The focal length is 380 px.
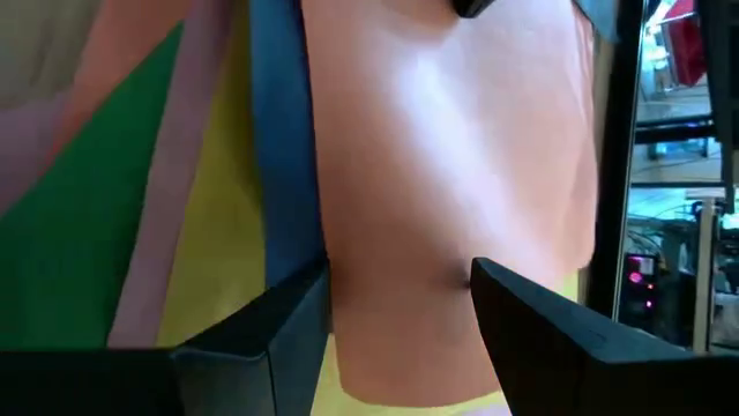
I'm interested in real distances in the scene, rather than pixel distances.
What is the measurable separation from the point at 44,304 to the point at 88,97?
0.044 meters

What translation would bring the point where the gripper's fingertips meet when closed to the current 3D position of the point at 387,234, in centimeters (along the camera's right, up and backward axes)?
(-0.5, 1.0, -1.4)

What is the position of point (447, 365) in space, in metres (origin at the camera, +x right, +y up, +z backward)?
(0.027, -0.055, -0.131)

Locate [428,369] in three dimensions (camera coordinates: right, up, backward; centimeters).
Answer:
(2.1, -5.6, -13.0)

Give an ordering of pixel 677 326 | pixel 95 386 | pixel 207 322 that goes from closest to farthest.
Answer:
pixel 95 386 < pixel 207 322 < pixel 677 326

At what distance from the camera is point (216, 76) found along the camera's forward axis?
97mm

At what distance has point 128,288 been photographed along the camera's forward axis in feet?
0.281

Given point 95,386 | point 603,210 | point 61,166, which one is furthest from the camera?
point 603,210

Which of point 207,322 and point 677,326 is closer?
point 207,322

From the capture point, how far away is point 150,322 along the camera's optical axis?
0.291 feet

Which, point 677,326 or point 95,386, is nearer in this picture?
point 95,386

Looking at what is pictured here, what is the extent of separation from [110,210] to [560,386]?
0.099 meters

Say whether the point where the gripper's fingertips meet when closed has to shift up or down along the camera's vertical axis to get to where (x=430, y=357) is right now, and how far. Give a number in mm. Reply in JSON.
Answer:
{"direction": "down", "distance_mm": 33}

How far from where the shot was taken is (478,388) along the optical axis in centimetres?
13.6

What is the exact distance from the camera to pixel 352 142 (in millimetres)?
120

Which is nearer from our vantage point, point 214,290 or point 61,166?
point 61,166

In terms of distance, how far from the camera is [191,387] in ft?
0.116

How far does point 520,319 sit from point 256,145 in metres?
0.080

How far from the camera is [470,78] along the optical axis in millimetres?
168

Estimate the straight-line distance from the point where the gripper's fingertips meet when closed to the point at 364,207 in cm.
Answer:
2.6

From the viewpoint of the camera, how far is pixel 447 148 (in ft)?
0.485

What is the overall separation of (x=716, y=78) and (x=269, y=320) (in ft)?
3.825

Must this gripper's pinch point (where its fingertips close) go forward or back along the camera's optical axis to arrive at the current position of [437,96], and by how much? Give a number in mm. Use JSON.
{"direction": "forward", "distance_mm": 39}

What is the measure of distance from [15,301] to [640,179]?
11.937 ft

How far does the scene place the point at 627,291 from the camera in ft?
8.622

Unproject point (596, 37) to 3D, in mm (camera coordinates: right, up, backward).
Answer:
(202, 153, -329)

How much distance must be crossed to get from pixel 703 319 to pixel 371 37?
3.135 meters
